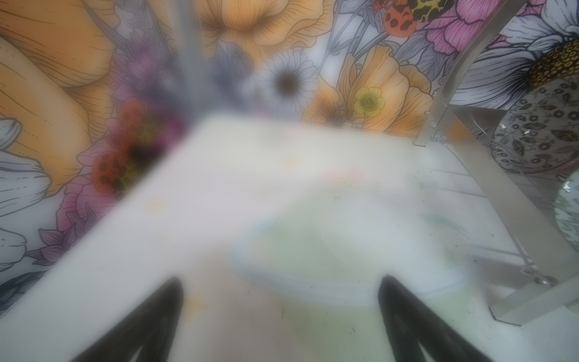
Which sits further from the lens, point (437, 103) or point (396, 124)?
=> Point (396, 124).
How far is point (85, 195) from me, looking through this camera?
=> 26.6 cm.
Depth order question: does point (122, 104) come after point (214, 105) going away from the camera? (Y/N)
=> N.
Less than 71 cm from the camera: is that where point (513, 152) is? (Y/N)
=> Y.
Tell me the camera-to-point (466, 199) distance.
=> 27.6 cm.
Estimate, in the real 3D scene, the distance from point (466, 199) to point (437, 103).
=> 14.3 cm.
